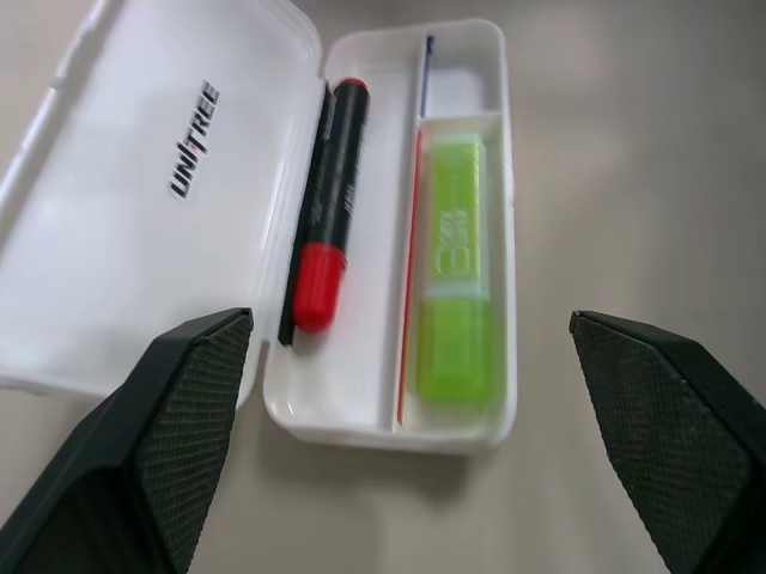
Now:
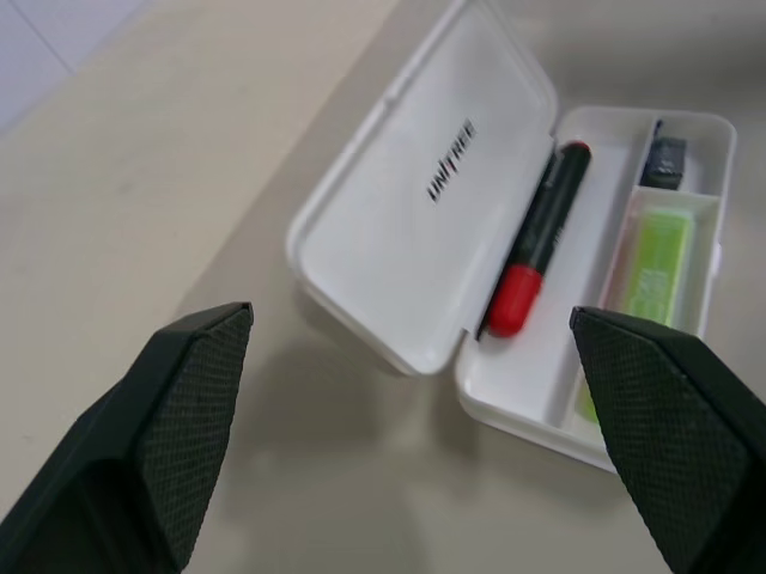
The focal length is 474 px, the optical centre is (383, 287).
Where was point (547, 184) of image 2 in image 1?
[325, 137]
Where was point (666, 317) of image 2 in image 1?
[474, 263]
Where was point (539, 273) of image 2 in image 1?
[336, 247]
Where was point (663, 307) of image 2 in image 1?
[470, 252]
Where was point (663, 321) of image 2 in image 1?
[473, 266]
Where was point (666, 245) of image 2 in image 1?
[459, 179]
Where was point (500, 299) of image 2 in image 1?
[294, 294]
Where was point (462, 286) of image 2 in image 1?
[250, 289]
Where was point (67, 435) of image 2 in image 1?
on the gripper
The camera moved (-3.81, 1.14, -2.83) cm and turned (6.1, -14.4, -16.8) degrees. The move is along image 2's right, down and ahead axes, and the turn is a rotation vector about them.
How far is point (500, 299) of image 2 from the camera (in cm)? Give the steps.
Match in image 1: (294, 294)
Lens distortion: small
Corrected for the turn = (294, 294) rotated by (-6.1, 14.4, 16.8) degrees = (407, 335)
Shift in x = 407 − 500 = -93 px
Pixels from centre = 407 − 383 = 24 px
Depth = (focal length × move right − pixels from centre × move ahead) ÷ shift = (474 × (-3.81) − 24 × (-2.83)) ÷ (-93) = (-1805.94 − (-67.92)) ÷ (-93) = -1738.02 ÷ (-93) = 18.7 cm
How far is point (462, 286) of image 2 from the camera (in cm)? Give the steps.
Match in image 1: (250, 289)
Lens distortion: small
Corrected for the turn = (250, 289) rotated by (-6.1, 14.4, 16.8) degrees = (368, 318)
Shift in x = 368 − 462 = -94 px
Pixels from centre = 368 − 383 = -15 px
Depth = (focal length × move right − pixels from centre × move ahead) ÷ shift = (474 × (-3.81) − (-15) × (-2.83)) ÷ (-94) = (-1805.94 − 42.45) ÷ (-94) = -1848.39 ÷ (-94) = 19.7 cm
